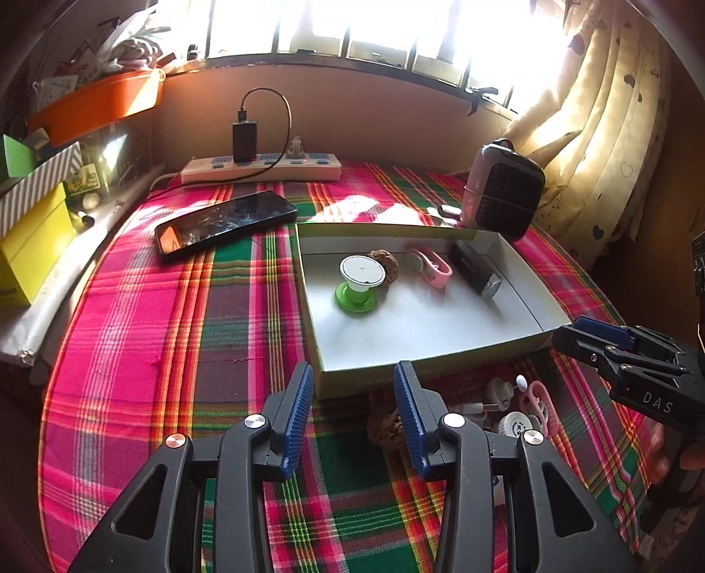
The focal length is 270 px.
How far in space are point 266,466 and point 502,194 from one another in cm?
37.8

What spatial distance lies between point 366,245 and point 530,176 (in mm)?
254

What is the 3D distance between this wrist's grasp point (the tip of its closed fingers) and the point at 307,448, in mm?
57

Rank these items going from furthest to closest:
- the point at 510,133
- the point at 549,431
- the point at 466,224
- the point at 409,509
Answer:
the point at 510,133
the point at 466,224
the point at 549,431
the point at 409,509

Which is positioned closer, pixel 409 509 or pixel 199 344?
pixel 409 509

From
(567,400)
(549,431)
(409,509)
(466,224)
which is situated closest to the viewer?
(409,509)

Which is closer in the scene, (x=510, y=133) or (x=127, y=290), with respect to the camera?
(x=127, y=290)

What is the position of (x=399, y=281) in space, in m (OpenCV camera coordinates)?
(0.043, -0.016, 0.247)

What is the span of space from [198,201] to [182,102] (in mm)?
290

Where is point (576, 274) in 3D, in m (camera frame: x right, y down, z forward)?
(0.395, -0.044, 0.359)

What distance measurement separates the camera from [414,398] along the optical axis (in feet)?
0.298

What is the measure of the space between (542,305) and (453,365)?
0.502 feet

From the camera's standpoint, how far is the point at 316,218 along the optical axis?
30.6 cm

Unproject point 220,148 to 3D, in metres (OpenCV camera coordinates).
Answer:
(-0.272, -0.311, 0.448)

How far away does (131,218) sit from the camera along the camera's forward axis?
0.267m

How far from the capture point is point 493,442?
6.9 cm

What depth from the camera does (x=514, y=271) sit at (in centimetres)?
27.3

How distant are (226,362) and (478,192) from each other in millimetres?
343

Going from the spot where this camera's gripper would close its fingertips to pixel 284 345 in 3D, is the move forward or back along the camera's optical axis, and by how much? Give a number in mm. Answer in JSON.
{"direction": "forward", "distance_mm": 53}

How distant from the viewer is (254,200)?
0.300 meters

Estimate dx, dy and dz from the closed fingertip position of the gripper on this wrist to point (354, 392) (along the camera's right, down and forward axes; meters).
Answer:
(0.002, 0.022, 0.030)

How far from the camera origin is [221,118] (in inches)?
15.99

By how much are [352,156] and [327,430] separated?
0.539 metres

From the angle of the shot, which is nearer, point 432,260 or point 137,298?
point 137,298

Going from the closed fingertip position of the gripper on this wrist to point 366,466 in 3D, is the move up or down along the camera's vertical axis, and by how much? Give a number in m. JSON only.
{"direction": "down", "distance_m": 0.061}

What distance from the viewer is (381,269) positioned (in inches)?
8.09

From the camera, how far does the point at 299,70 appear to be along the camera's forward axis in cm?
37.6
